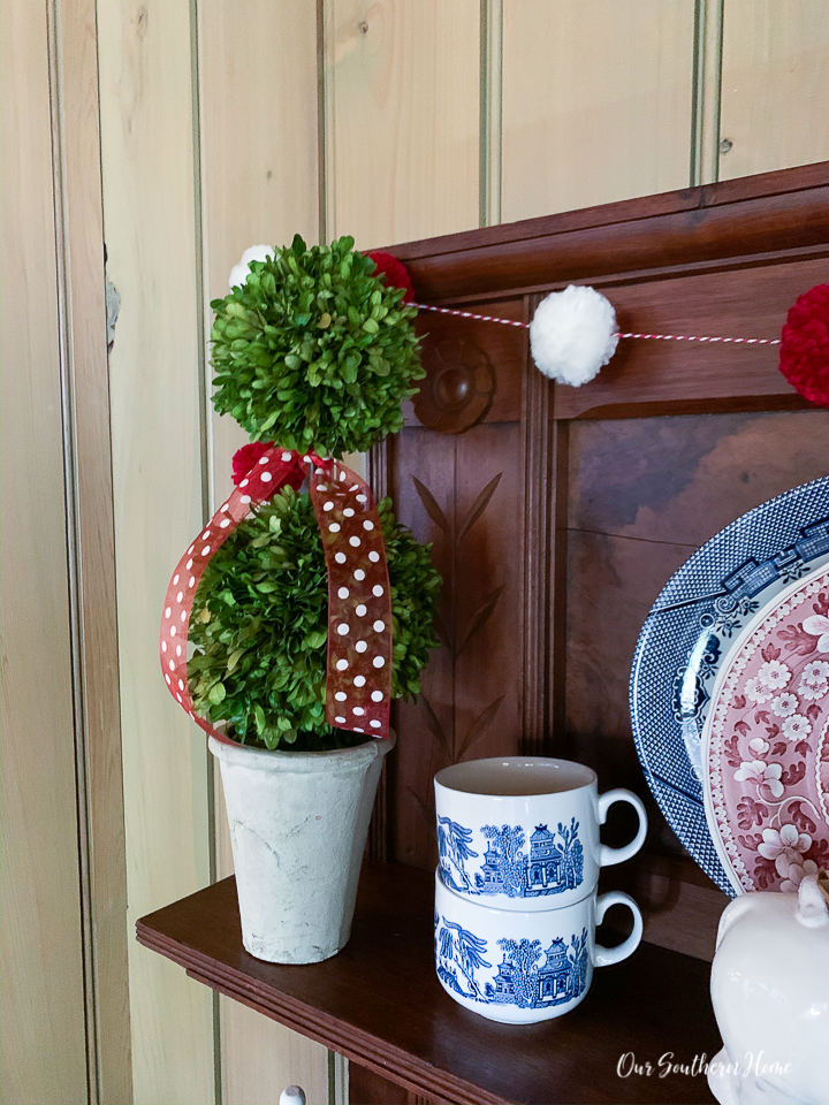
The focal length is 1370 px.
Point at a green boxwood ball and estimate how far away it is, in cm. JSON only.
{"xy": [291, 625], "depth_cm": 69.7}
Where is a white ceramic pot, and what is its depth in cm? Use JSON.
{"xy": [297, 844], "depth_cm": 72.1}
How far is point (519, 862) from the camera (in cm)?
65.8
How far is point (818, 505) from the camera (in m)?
0.650
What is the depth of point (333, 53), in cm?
89.6
